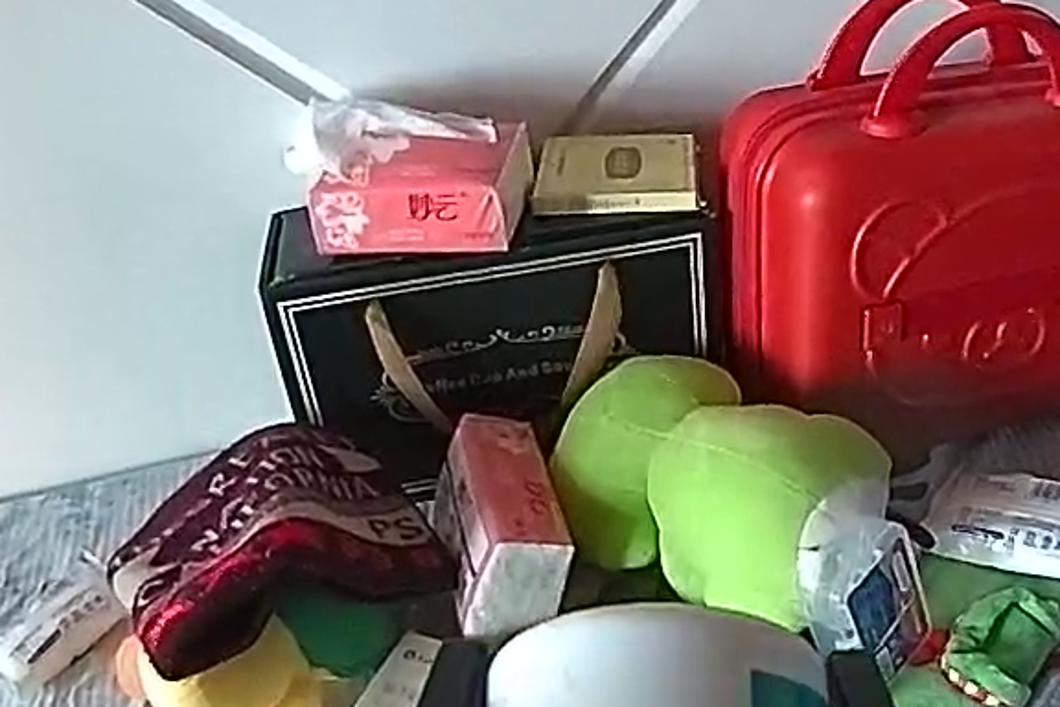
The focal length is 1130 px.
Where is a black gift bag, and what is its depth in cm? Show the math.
Position in the image: (484, 324)
Edges: (276, 350), (723, 340)
Size in pixels = √((723 - 276)² + (350 - 340)²) = 447 px
Real size ≈ 28.4 cm
Depth = focal length · real size / size in pixels = 1130 · 28.4 / 447 = 71.8 cm
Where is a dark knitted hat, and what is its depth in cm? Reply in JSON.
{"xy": [282, 545], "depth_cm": 52.7}
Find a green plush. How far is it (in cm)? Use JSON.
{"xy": [705, 490], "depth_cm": 60.6}
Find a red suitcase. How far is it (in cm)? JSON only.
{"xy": [944, 251], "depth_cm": 65.9}
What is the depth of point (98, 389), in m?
0.78
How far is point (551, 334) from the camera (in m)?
0.70
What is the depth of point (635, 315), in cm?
70.7
